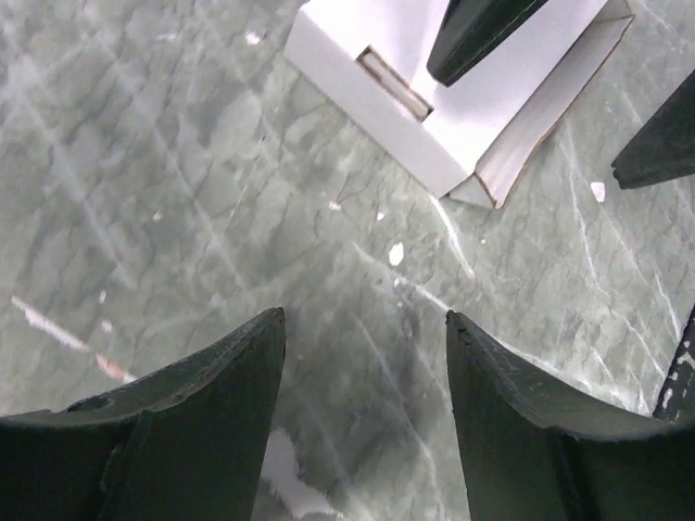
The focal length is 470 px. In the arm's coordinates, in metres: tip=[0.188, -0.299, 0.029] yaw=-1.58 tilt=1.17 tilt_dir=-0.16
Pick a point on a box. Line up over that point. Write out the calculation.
Box: pixel (463, 132)
Where the gripper would land: (350, 324)
Offset right in the image ≈ 0.029 m
Offset up in the image ≈ 0.063 m
Image right, in the arm's axes = (cos(yaw), sin(yaw)) = (cos(-1.58), sin(-1.58)) = (-0.009, -1.000)
Image up, in the arm's axes = (-sin(yaw), cos(yaw)) = (1.000, -0.009)
Move = offset right * image right + offset up * image up = 0.029 * (-0.009, -1.000) + 0.063 * (1.000, -0.009) = (0.063, -0.030) m
Goal = tip + move = (0.188, -0.299) + (0.063, -0.030) = (0.251, -0.329) m
Length of the move = sqrt(0.063^2 + (-0.030)^2) = 0.070 m
Lined up before moving (within 0.02 m)? 0.070 >= 0.02, so no
